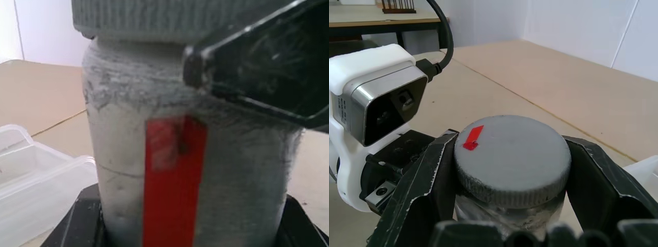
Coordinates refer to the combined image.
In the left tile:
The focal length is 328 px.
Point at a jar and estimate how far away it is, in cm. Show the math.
Location: (187, 220)
Endpoints: (98, 171), (295, 154)
Apparent span = sqrt((295 - 98)^2 + (171 - 154)^2) = 198 px
True span ≈ 3.8 cm
Depth = focal length * true span / apparent span = 328 * 3.8 / 198 = 6.3 cm
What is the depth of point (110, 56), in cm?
5.9
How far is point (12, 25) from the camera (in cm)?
77.3
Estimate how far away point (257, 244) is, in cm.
6.5
